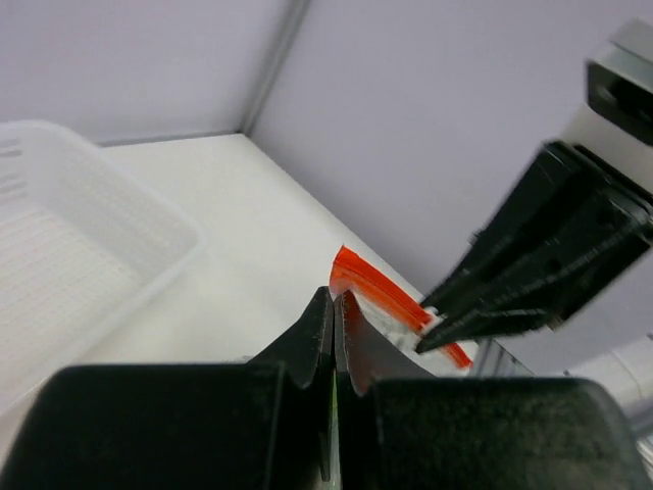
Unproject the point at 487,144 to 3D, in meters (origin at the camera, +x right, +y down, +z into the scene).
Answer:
(0.284, -0.185, 0.724)

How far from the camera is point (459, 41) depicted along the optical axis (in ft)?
2.29

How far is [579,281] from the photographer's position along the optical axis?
0.21 m

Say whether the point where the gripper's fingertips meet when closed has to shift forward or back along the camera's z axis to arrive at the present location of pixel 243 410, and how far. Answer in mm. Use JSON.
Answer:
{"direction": "back", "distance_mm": 117}

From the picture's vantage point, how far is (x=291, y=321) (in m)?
0.59

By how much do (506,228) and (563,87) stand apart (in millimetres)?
572

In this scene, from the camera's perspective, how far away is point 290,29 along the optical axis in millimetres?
838

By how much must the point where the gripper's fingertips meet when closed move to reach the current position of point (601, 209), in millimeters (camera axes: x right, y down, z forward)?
(126, -36, 36)

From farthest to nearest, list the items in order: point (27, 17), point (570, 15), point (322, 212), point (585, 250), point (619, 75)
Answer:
1. point (322, 212)
2. point (570, 15)
3. point (27, 17)
4. point (585, 250)
5. point (619, 75)

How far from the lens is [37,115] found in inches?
22.04

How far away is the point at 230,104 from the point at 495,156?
1.851 ft

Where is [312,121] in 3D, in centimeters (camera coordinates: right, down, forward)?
(-4.2, -27.5, 88.7)

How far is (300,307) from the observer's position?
0.62 m

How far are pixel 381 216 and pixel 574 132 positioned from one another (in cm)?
65.9

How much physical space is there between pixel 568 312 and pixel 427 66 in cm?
62.7

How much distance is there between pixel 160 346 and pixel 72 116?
39.7 centimetres

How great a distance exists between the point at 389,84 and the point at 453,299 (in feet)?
2.17

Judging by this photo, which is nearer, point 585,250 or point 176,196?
point 585,250

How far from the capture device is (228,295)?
22.34 inches

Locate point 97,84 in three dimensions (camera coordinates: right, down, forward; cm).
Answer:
(-35.6, -24.5, 59.8)

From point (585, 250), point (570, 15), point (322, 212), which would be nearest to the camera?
point (585, 250)

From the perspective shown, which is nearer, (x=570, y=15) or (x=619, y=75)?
(x=619, y=75)

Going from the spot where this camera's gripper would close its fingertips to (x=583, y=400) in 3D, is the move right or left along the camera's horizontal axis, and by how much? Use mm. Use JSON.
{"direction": "right", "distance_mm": 19}

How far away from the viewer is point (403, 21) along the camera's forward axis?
2.409 ft

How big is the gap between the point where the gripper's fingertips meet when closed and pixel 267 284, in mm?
485

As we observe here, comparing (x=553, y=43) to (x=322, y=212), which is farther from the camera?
(x=322, y=212)

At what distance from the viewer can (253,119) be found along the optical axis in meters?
0.96
